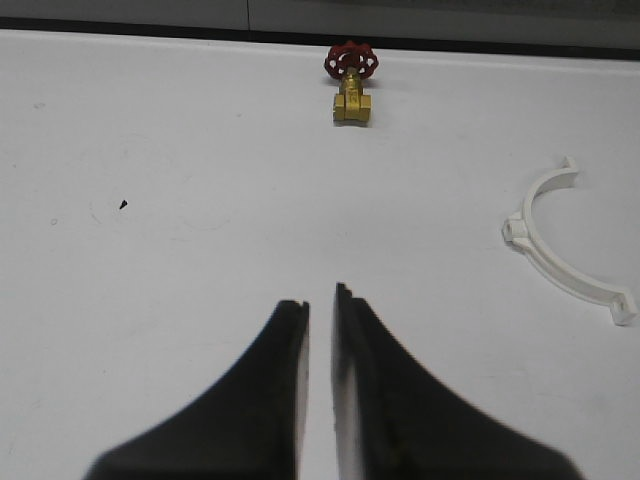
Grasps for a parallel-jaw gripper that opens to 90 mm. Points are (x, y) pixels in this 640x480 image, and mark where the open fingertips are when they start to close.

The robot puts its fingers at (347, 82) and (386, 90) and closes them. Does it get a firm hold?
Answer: No

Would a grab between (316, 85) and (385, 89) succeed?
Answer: Yes

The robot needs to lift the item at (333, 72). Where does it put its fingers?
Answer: [[329, 85], [373, 89]]

